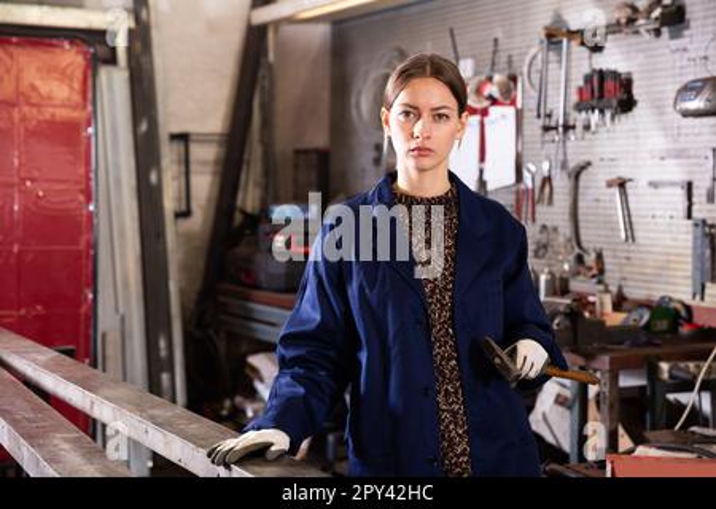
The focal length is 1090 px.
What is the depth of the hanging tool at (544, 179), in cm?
457.0
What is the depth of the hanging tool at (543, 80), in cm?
454.3
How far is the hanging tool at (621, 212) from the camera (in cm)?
420.3
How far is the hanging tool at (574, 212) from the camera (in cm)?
441.4
